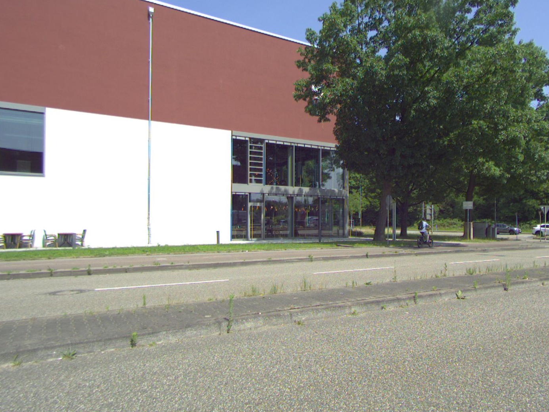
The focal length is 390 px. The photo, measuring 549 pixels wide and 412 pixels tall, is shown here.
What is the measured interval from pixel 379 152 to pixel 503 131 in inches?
261

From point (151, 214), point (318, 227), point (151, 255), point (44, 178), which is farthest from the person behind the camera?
point (318, 227)

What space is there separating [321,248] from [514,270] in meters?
10.00

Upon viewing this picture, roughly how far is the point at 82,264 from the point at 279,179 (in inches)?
921

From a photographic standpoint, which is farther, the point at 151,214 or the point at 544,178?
the point at 544,178

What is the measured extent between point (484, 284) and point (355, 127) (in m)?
15.9

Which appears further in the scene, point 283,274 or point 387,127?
point 387,127

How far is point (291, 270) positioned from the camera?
11381 millimetres

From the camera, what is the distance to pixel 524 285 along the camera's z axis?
25.5 feet

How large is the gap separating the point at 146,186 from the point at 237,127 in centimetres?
726

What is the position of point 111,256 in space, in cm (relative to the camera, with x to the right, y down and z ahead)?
(-579, 172, 1418)

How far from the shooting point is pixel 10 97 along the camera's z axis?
20818 mm

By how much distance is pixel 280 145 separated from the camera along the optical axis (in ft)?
109

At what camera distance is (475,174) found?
128ft

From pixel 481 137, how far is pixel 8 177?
2566 centimetres

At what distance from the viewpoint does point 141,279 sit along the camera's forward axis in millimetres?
9849

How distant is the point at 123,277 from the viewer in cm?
1037

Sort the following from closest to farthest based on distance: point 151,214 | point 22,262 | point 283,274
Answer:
point 283,274 → point 22,262 → point 151,214

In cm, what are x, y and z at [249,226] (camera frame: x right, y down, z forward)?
(-172, 138, 2727)

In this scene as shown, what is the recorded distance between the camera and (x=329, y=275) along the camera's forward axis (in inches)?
391

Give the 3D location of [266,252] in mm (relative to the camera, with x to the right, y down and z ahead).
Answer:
(-305, 1828, 15829)

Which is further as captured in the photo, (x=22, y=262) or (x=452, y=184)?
(x=452, y=184)

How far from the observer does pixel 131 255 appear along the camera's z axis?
47.3 ft
